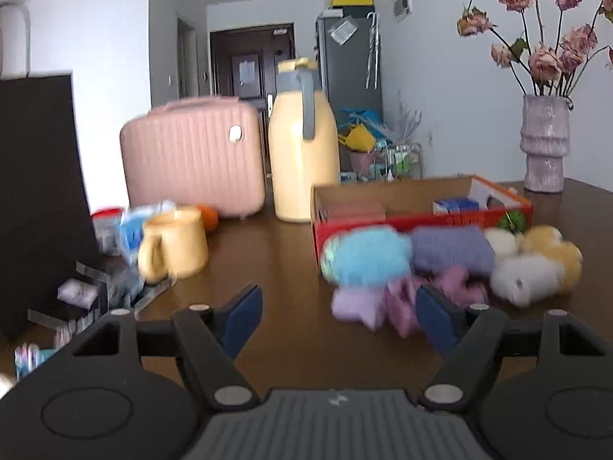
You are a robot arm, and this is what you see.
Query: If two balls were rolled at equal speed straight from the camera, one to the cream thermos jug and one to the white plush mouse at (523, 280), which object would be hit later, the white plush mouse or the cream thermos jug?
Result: The cream thermos jug.
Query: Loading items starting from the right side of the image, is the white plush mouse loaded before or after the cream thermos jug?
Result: Before.
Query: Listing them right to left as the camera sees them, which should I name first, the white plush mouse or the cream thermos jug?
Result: The white plush mouse.
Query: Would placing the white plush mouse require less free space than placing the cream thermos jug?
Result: Yes.
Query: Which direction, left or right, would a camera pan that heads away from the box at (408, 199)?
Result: Left.
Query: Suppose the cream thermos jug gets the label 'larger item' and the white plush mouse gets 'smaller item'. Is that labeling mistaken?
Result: No.
